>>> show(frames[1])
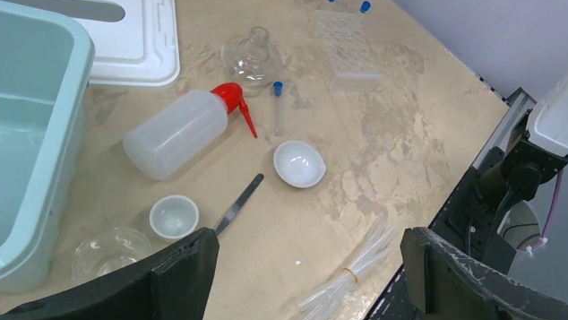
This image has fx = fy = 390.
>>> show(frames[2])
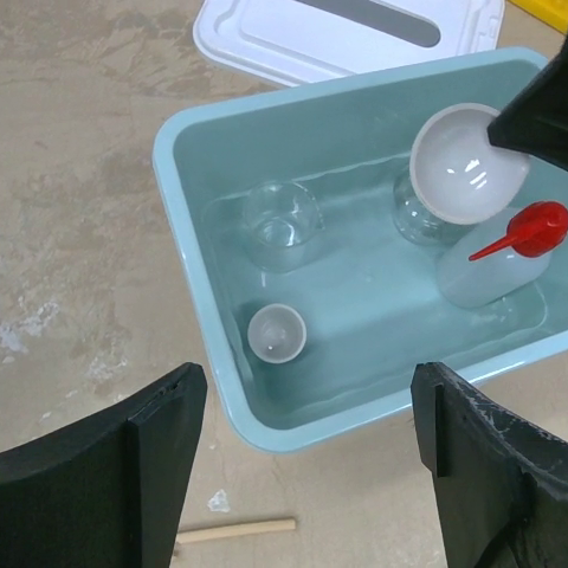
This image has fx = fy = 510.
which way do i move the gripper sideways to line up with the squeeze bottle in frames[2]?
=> right
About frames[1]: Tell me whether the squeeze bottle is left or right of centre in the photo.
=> left
